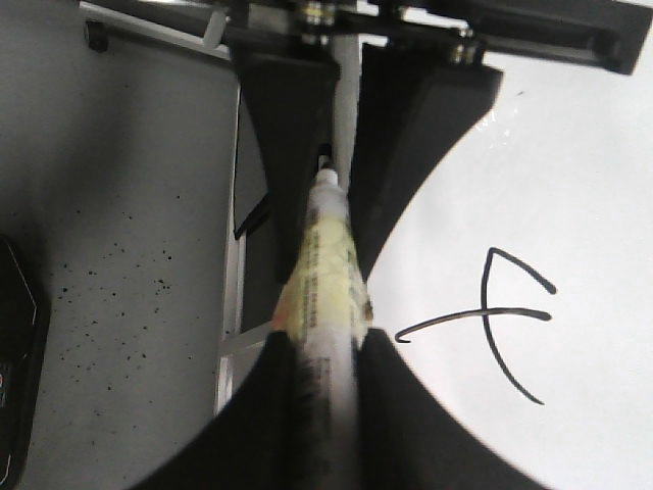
Question: Seen from the camera, which is farther off, pixel 242,405 or pixel 302,365?
(A) pixel 302,365
(B) pixel 242,405
Answer: A

Question: What is the direct line distance between pixel 242,405 and pixel 43,109?
(A) 1885mm
(B) 1219mm
(C) 4511mm
(D) 2916mm
Answer: B

Question: Camera-to-pixel 162,159 range?
(A) 2104mm
(B) 1177mm
(C) 3762mm
(D) 658mm
Answer: B

Question: I want to know how far pixel 600,165 is from pixel 162,159.
(A) 1937mm
(B) 582mm
(C) 1062mm
(D) 319mm
Answer: C

Question: distance camera pixel 600,165
(A) 151mm
(B) 273mm
Answer: B

Question: Answer this for the image: pixel 199,275 closer to the camera than pixel 566,176?
(A) Yes
(B) No
Answer: B

